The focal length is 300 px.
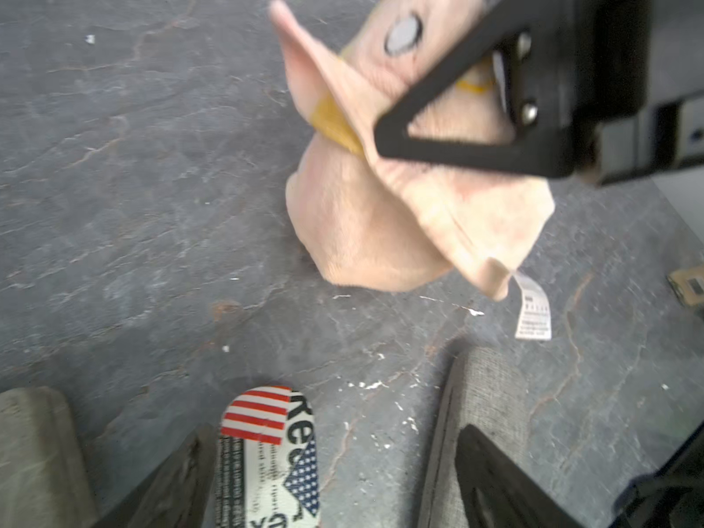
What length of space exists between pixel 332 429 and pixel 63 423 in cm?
17.0

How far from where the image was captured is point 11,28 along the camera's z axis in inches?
10.55

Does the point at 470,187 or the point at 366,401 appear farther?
the point at 366,401

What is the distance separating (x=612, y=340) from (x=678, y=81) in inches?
13.25

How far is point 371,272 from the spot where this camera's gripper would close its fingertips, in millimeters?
102

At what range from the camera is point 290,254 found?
262 millimetres

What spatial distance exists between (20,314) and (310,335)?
0.20 m

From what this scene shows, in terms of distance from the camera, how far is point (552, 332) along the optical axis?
31.2 cm

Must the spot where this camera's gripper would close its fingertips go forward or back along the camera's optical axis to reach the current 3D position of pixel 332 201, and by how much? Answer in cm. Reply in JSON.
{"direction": "forward", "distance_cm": 7.1}

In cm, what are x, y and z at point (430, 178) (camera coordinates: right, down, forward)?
(3.6, -3.7, 14.0)

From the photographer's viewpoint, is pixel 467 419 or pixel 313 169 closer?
pixel 313 169

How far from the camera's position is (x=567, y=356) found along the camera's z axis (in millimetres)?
306

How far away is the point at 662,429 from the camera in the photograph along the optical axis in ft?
1.00

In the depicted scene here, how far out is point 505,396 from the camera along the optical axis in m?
0.24

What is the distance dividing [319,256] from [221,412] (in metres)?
0.13

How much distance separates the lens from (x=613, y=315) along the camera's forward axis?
1.130 feet

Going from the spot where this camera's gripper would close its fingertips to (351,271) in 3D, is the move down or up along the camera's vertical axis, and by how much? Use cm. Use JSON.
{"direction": "up", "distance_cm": 4.7}

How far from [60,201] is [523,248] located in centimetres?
32.8

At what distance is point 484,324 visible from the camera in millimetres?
293

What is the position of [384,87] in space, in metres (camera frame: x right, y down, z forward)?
(0.014, -0.075, 0.136)

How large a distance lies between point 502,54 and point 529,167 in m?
0.04

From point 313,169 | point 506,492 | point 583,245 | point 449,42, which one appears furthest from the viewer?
point 583,245

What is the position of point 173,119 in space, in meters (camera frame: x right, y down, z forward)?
(-0.175, -0.132, 0.280)

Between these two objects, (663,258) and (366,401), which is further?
(663,258)

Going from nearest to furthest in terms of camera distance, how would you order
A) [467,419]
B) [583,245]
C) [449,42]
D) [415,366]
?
[449,42] < [467,419] < [415,366] < [583,245]

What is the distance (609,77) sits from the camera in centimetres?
9.8

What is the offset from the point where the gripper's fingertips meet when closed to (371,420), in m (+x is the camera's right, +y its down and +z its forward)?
(0.019, 0.063, 0.136)
